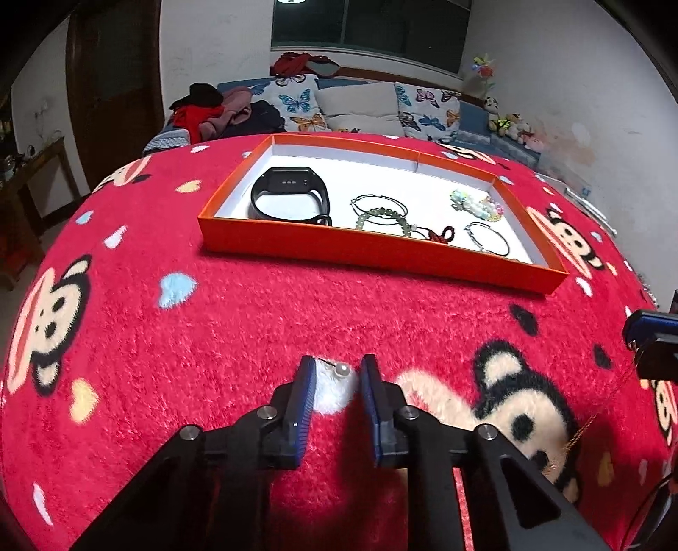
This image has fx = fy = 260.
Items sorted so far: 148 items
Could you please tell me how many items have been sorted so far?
So far, 148 items have been sorted.
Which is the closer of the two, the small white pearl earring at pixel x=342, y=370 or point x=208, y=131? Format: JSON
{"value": "small white pearl earring at pixel x=342, y=370"}
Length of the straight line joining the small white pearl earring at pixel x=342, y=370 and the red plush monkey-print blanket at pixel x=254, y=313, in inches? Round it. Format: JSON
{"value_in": 3}
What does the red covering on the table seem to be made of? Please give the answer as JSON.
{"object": "red table covering", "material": "soft, plush fabric"}
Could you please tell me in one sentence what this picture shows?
A gripper is reaching towards a small pearl-like item on a red plush cloth, with an orange-edged tray of bracelets and a black wristband behind it.
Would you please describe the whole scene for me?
The view is of a room where a table is covered by a red cloth with cartoon animal faces and hearts, and a shallow orange-rimmed tray of bracelets sits on it. Two dark gripper jaws reach in from the bottom of the view. Behind the table are a sofa with butterfly-print cushions, a pile of clothes, some plush toys, a dark window and a brown door.
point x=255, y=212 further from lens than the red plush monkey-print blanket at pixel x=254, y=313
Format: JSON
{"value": true}
